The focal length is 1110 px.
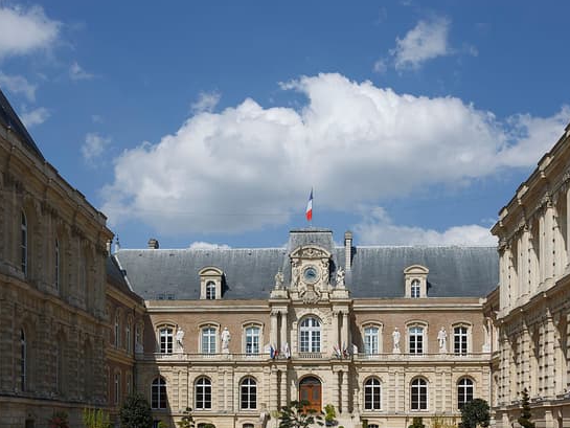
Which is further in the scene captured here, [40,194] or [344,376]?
[344,376]

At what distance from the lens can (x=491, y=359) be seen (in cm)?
6310

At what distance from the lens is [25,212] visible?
3849cm

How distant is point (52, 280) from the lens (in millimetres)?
40935

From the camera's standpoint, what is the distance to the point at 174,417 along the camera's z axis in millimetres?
65749

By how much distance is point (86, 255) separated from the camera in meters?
48.2

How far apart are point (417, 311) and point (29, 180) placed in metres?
33.7

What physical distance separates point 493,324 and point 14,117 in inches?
1267

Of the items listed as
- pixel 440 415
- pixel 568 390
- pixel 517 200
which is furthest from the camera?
pixel 440 415

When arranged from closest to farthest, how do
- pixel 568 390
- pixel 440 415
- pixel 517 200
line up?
1. pixel 568 390
2. pixel 517 200
3. pixel 440 415

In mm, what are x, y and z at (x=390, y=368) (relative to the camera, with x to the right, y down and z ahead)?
(6225, 9120, 65558)

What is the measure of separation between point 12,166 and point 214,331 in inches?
1324

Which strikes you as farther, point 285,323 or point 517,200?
point 285,323

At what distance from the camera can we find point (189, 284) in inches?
2749

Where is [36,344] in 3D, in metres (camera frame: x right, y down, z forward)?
(-8.58, 4.50, 38.45)

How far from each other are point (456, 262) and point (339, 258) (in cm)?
728

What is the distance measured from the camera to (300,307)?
217 ft

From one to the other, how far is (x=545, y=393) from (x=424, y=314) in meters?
27.6

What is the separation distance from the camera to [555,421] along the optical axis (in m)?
36.6

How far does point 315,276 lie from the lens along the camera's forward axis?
6713 centimetres

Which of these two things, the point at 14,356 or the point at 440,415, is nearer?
the point at 14,356

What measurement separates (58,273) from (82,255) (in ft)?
12.2

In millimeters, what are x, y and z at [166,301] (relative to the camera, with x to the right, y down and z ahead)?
(-7149, 5314, 67407)
